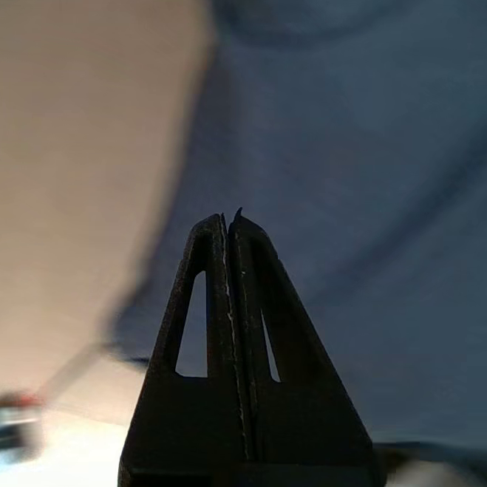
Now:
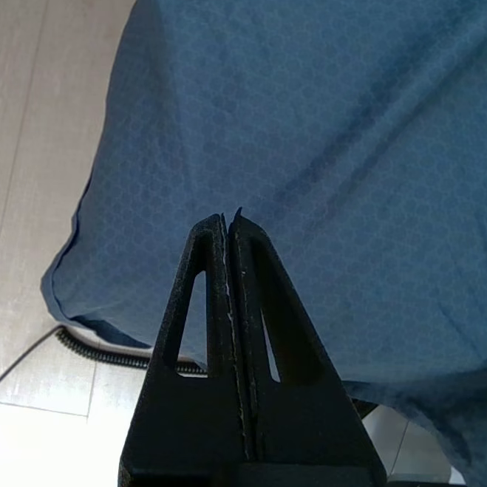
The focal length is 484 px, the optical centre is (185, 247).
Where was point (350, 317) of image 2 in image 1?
[420, 389]
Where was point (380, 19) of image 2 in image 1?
[470, 94]
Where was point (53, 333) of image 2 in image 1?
[110, 345]
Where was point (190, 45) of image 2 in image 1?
[270, 113]
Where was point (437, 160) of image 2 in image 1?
out of view
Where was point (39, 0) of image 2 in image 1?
[115, 21]
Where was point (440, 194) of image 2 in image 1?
out of view
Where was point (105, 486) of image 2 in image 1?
out of view
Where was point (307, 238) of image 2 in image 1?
[379, 309]
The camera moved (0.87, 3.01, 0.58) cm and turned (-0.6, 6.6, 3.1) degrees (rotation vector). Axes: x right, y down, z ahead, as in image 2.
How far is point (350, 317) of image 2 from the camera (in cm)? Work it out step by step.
Same point in image 1: (420, 389)
Lens distortion: small
Corrected for the turn = (420, 389) rotated by (0.6, -6.6, -3.1) degrees = (361, 366)
Parallax in y = 366 − 317 = 49 px
Pixels from centre = 366 − 247 = 119 px
Depth = (focal length × move down − pixels from centre × move ahead) / parallax = (484 × 3.01 − 119 × 0.58) / 49 = (1456.84 − 69.02) / 49 = 1387.82 / 49 = 28.3 cm
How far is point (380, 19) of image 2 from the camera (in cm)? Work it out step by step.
Same point in image 1: (470, 94)
Lens distortion: small
Corrected for the turn = (470, 94) rotated by (0.6, -6.6, -3.1) degrees = (392, 84)
Parallax in y = 84 − 19 = 65 px
Pixels from centre = 84 − 247 = -163 px
Depth = (focal length × move down − pixels from centre × move ahead) / parallax = (484 × 3.01 − (-163) × 0.58) / 65 = (1456.84 − (-94.54)) / 65 = 1551.38 / 65 = 23.9 cm
